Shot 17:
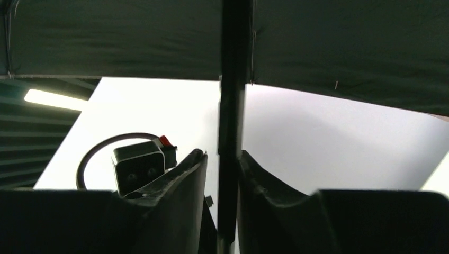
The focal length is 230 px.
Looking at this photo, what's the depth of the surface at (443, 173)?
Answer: 51.5 centimeters
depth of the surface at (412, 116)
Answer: 59.5 centimeters
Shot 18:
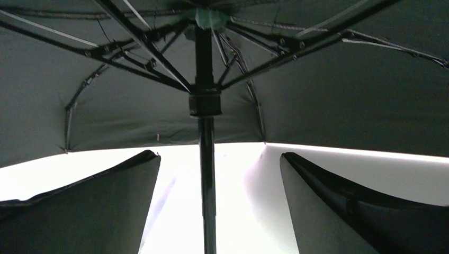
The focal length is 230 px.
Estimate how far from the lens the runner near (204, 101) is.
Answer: 14.4 centimeters
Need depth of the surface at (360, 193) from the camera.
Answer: 7.6 centimeters
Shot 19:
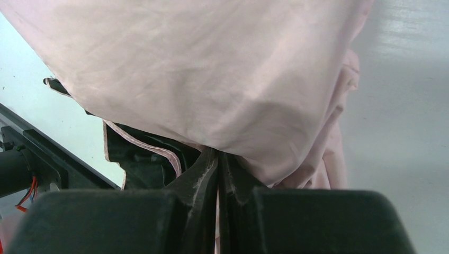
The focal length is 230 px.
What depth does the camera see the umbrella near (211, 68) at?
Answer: 9.1 centimeters
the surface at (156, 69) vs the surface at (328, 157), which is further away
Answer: the surface at (328, 157)
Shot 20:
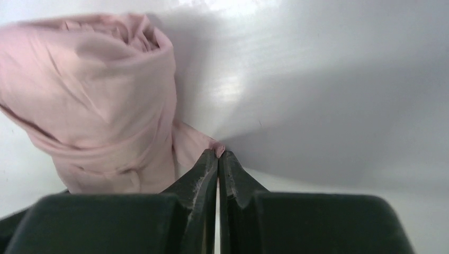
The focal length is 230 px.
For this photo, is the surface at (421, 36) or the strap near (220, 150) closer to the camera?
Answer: the surface at (421, 36)
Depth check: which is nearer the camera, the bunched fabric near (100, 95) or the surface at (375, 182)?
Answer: the bunched fabric near (100, 95)
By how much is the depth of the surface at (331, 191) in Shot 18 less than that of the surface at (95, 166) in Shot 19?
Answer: 17.5 centimeters
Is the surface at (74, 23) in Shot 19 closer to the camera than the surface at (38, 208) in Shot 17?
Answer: nope
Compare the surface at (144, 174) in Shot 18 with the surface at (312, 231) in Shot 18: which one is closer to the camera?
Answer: the surface at (312, 231) in Shot 18
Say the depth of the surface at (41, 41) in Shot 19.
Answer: 10.0 centimeters
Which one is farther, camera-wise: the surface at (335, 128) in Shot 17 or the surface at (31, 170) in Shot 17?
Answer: the surface at (31, 170) in Shot 17
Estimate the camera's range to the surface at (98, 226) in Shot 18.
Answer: 7.7 centimeters
